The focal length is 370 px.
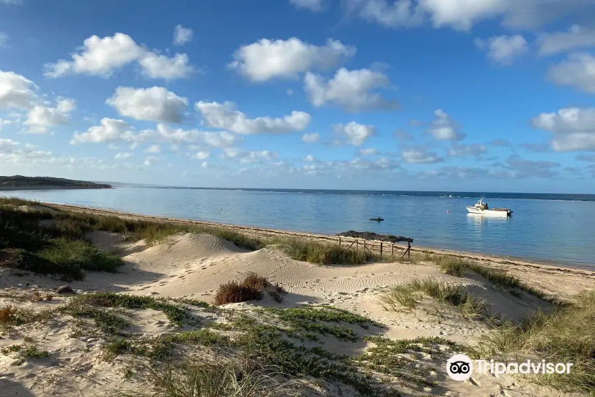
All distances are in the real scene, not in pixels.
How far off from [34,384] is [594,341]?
292 inches

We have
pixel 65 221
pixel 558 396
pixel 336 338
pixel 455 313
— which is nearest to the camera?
pixel 558 396

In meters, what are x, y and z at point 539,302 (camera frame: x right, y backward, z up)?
(8.18, -12.38, -3.53)

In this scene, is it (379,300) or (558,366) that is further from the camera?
(379,300)

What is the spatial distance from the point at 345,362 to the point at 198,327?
7.98 ft

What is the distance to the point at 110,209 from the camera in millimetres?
45375

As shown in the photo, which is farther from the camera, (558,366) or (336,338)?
(336,338)

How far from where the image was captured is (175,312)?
21.3 feet

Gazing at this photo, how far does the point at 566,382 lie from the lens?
15.5ft

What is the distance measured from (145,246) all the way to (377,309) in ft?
36.4

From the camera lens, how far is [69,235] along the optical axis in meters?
15.1

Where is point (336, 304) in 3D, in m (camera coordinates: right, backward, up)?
(1.01, -9.41, -2.73)

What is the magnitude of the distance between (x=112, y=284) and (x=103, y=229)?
852cm

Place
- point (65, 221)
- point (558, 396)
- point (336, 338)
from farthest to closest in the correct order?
point (65, 221)
point (336, 338)
point (558, 396)

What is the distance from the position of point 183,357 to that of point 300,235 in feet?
77.3

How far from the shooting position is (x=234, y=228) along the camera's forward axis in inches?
1167

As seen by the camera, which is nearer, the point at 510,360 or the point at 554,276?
the point at 510,360

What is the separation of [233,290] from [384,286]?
4651 millimetres

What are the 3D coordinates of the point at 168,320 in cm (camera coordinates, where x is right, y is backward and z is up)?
(-216, -611, -204)

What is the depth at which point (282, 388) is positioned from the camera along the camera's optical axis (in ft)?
12.8

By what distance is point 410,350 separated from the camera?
5910mm

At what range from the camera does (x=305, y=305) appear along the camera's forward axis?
9.12 metres

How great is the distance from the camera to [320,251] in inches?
585
